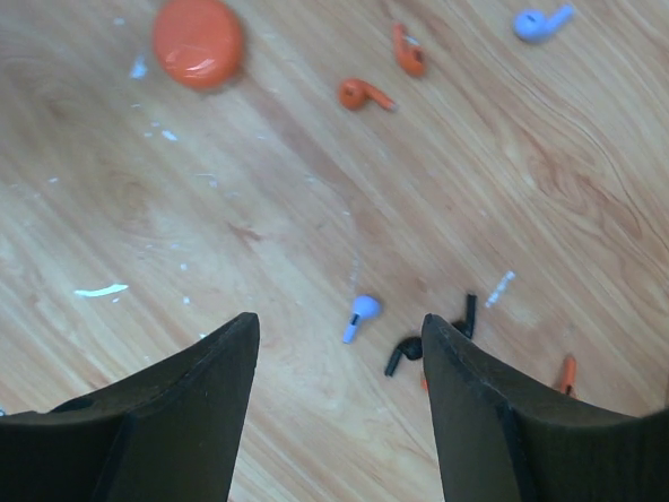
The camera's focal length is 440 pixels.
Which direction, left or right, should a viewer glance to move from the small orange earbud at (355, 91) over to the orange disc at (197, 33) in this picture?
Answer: Left
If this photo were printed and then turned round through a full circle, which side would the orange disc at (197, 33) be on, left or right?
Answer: Left
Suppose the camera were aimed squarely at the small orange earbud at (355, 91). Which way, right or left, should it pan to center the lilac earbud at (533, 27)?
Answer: Right
